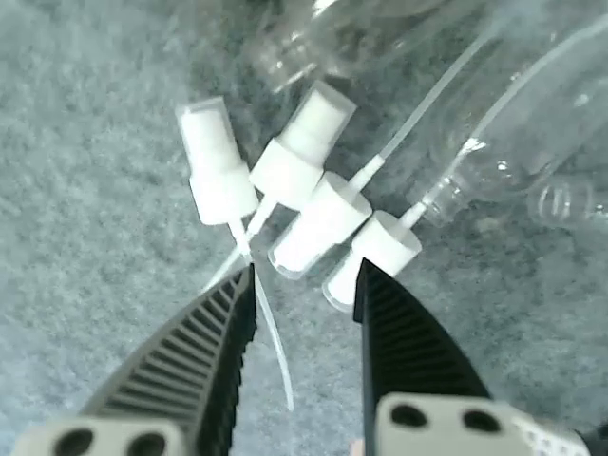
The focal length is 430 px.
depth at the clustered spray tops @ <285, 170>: 15 cm
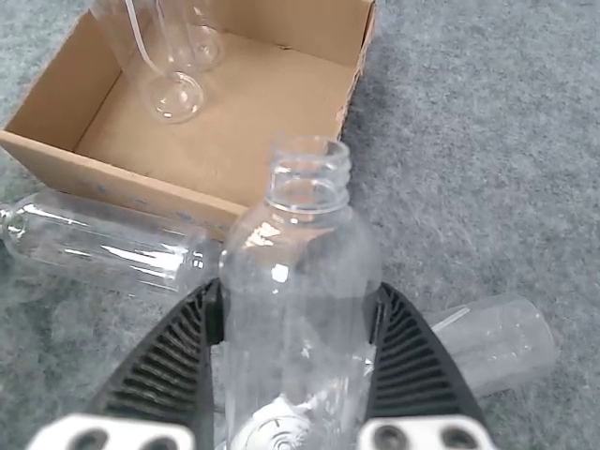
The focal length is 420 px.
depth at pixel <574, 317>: 22 cm
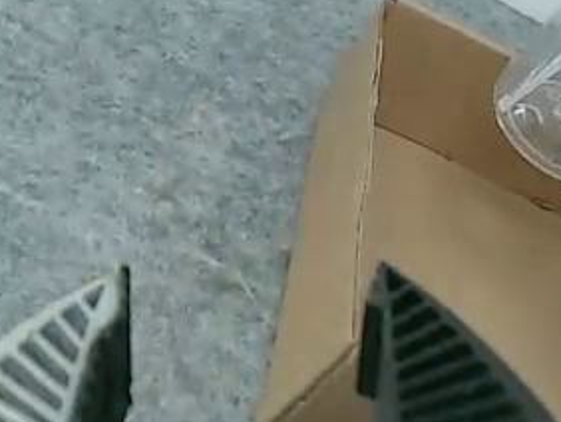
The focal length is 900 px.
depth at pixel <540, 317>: 39 cm
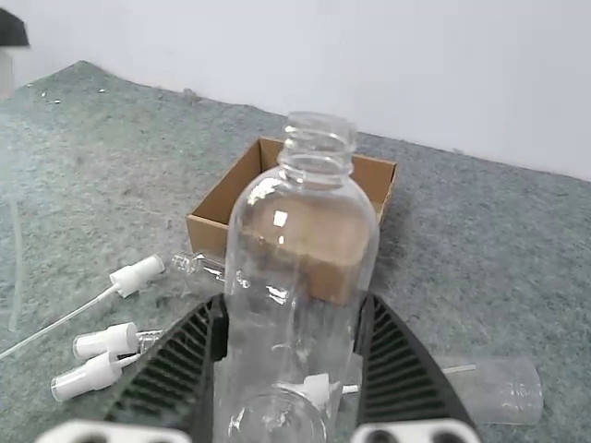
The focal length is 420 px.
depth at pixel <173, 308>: 34 cm
